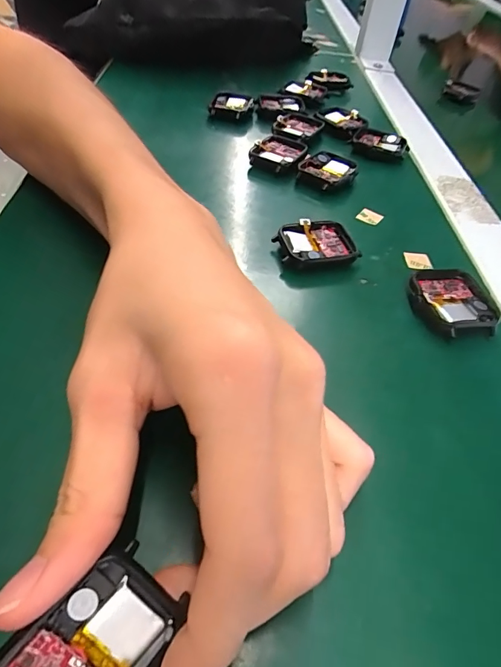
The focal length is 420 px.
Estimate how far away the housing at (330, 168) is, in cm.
31.7
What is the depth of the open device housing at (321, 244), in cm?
25.2
